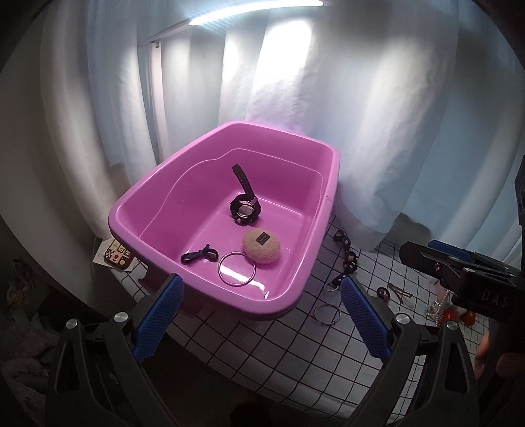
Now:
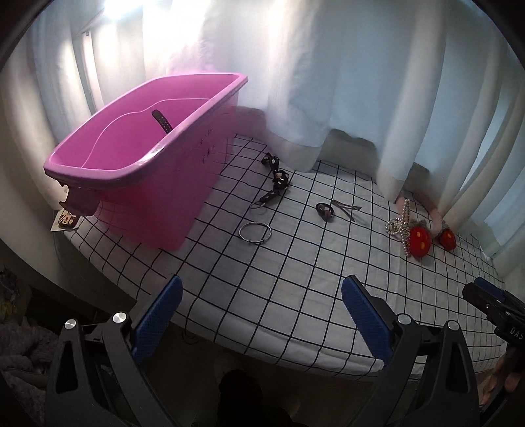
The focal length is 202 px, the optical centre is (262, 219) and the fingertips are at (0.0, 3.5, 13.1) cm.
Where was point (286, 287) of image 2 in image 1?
[347, 362]
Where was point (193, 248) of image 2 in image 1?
[272, 325]
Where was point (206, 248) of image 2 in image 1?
[284, 326]
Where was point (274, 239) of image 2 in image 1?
[342, 321]
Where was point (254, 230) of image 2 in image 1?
[327, 311]
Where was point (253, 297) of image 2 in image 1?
[322, 371]
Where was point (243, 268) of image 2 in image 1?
[316, 346]
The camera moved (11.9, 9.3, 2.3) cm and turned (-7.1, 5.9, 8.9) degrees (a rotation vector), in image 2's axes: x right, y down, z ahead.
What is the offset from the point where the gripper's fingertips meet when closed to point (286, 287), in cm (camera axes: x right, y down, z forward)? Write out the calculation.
Match in image 1: (347, 362)
Lens distortion: too large to triangulate
Depth by eye ≈ 28.5 cm
Right of the camera ≈ 3.6 cm
Down from the camera ≈ 10.0 cm
From the fingertips = (right, down, depth) - fingertips = (3.6, 10.0, 28.5) - (0.0, 3.5, 13.1) = (3.6, 6.5, 15.4) cm
Is that point where the fingertips would close? no
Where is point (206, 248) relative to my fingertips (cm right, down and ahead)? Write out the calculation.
Match in image 1: (284, 326)
Lens distortion: too large to triangulate
Depth by eye ≈ 31.1 cm
Right of the camera ≈ -9.0 cm
Down from the camera ≈ 4.7 cm
From the fingertips = (right, down, depth) - fingertips = (-9.0, 4.7, 31.1) - (0.0, 3.5, 13.1) = (-9.0, 1.2, 18.0) cm
Is that point where the fingertips would close? no
